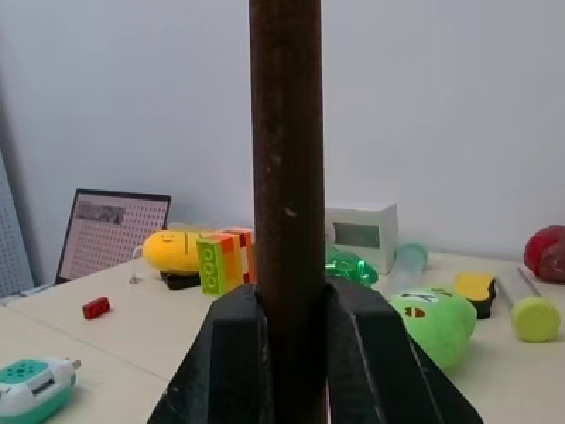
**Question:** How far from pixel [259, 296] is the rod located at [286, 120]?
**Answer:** 2.9 centimetres

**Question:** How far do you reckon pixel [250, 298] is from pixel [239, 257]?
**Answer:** 57.9 centimetres

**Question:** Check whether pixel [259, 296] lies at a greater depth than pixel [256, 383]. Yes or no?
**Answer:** Yes

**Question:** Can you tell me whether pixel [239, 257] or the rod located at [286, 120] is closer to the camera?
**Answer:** The rod located at [286, 120]

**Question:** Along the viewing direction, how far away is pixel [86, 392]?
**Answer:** 42.9 centimetres

